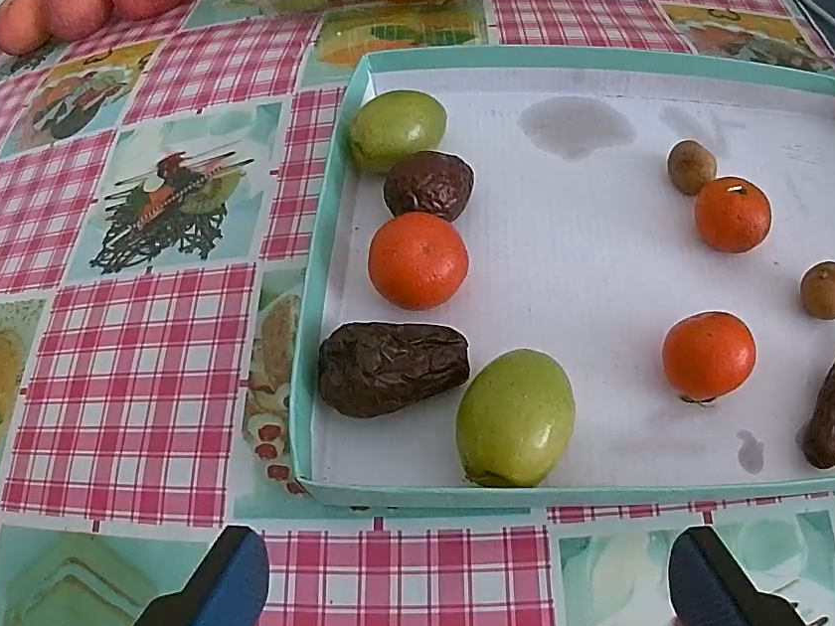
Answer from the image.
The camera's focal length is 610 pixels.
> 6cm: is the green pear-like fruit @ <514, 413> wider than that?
No.
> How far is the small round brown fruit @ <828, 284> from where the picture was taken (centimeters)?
Its depth is about 22.7cm.
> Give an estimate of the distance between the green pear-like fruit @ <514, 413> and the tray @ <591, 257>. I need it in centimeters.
It's about 9.9cm.
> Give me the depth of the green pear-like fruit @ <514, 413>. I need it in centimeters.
Roughly 19.5cm.
